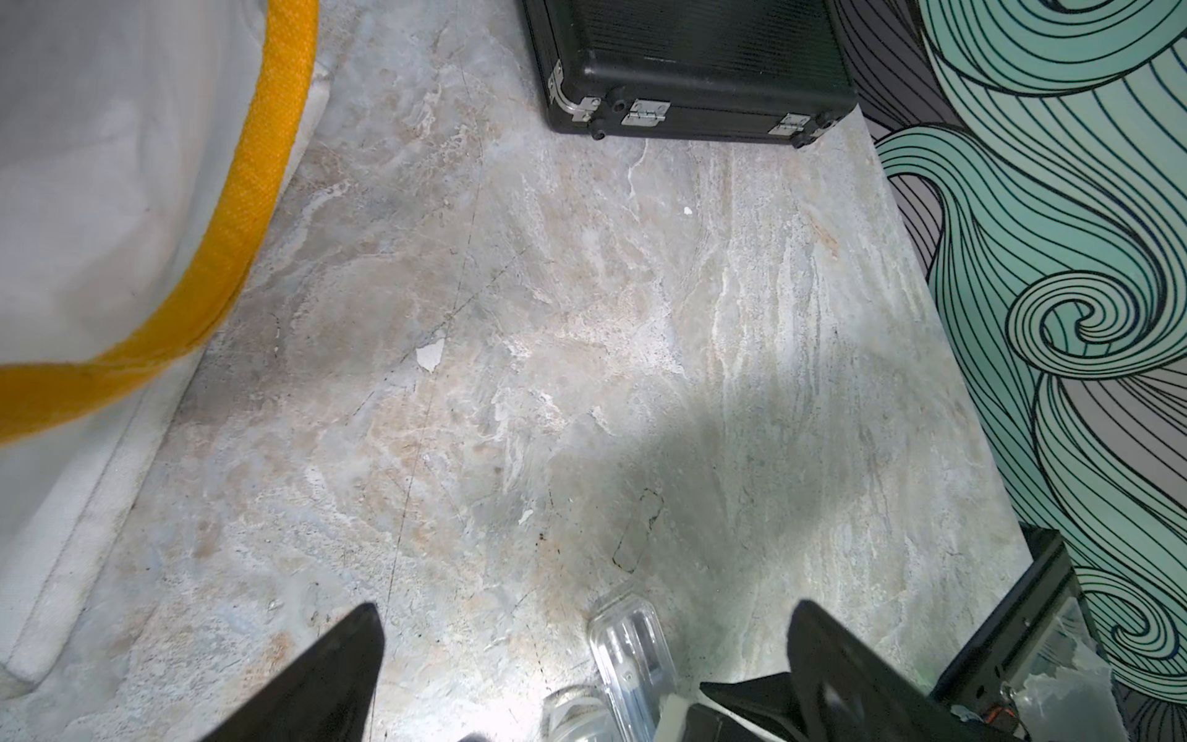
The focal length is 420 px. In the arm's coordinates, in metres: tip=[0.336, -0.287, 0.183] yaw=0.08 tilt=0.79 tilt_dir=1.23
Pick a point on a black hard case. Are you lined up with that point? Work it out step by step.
Black hard case: at (739, 63)
Where the gripper would land if lowered vertically: (476, 534)
Error right in the image ≈ 0.174 m
Error up in the image ≈ 0.332 m
Image right, in the arm's axes = (cos(yaw), sin(yaw)) = (cos(0.08), sin(0.08)) = (0.997, 0.080)
Image up, in the arm's axes = (-sin(yaw), cos(yaw)) = (-0.080, 0.997)
Move = error right · image right + error up · image up = 0.174 · (0.997, 0.080) + 0.332 · (-0.080, 0.997) = (0.147, 0.345) m
New position = tip + move = (0.336, -0.287) + (0.147, 0.345) = (0.483, 0.058) m
Length of the move = √(0.147² + 0.345²) = 0.375 m
Lined up (within 0.02 m)? 0.375 ≥ 0.02, so no
